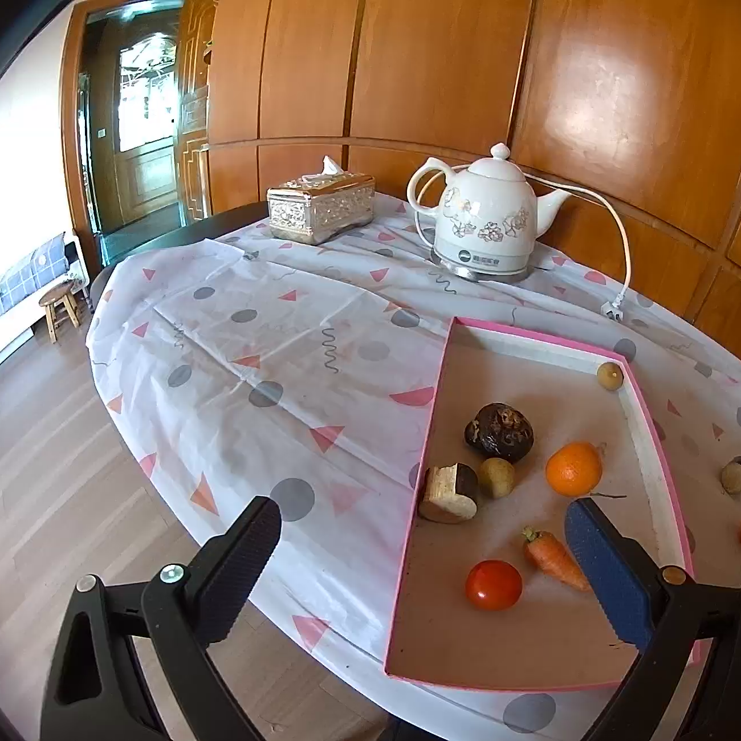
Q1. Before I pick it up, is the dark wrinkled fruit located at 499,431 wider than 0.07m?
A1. No

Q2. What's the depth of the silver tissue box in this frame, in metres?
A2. From where the picture was taken, the silver tissue box is about 0.467m away.

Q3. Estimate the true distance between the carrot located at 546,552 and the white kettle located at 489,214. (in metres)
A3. The straight-line distance between the carrot located at 546,552 and the white kettle located at 489,214 is 0.396m.

